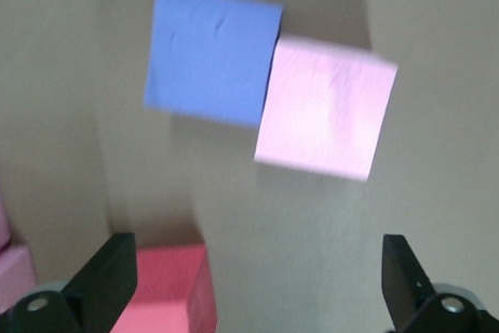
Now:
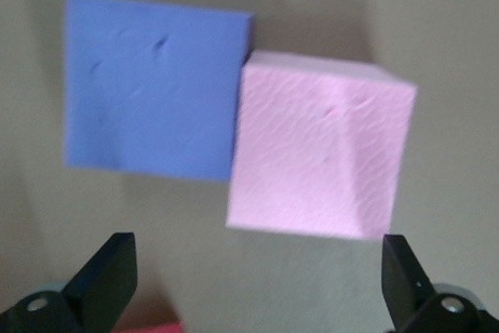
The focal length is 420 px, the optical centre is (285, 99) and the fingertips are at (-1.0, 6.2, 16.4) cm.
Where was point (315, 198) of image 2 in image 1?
[318, 144]
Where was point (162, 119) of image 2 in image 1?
[215, 78]
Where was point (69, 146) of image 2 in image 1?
[149, 92]
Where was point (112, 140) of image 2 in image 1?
[179, 90]
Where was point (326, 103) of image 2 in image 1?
[331, 77]
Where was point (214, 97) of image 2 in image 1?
[253, 66]
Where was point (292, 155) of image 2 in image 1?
[304, 112]
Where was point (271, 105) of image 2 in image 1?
[292, 75]
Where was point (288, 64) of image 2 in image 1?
[306, 46]
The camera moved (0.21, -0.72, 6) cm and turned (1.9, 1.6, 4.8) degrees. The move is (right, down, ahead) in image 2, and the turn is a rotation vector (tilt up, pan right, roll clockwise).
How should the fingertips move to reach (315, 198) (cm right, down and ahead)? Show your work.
Same point in image 1: (318, 144)
Lens distortion: small
Corrected for the turn = (318, 144) rotated by (-1.9, -1.6, -4.8) degrees = (311, 156)
Shift in y = 156 - 198 = -42 px
Pixels from centre = 156 - 99 = 57 px
Depth = (focal length × move down - pixels from centre × move ahead) / shift = (420 × (-0.72) - 57 × 6) / (-42) = (-302.4 - 342) / (-42) = -644.4 / (-42) = 15.3 cm
Right of the camera = (x - centre x) × depth / focal length = (315 - 285) × 15.3 / 420 = 1.1 cm
Down from the camera = (y - centre y) × depth / focal length = (198 - 99) × 15.3 / 420 = 3.6 cm
From the fingertips = (right, down, depth) - fingertips = (1.1, 3.6, 15.3) - (-1.0, 6.2, 16.4) = (2.1, -2.6, -1.1) cm
Between the fingers? no
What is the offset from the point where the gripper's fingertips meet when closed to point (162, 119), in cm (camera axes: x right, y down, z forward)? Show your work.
Same point in image 1: (215, 78)
Lens distortion: small
Corrected for the turn = (215, 78) rotated by (-1.9, -1.6, -4.8) degrees = (202, 98)
Shift in x = 202 - 162 = 40 px
Pixels from centre = 202 - 285 = -83 px
Depth = (focal length × move right - pixels from centre × move ahead) / shift = (420 × 0.21 - (-83) × 6) / 40 = (88.2 - (-498)) / 40 = 586.2 / 40 = 14.7 cm
Right of the camera = (x - centre x) × depth / focal length = (162 - 285) × 14.7 / 420 = -4.3 cm
Down from the camera = (y - centre y) × depth / focal length = (119 - 99) × 14.7 / 420 = 0.7 cm
From the fingertips = (right, down, depth) - fingertips = (-4.3, 0.7, 14.7) - (-1.0, 6.2, 16.4) = (-3.3, -5.5, -1.7) cm
Between the fingers? no
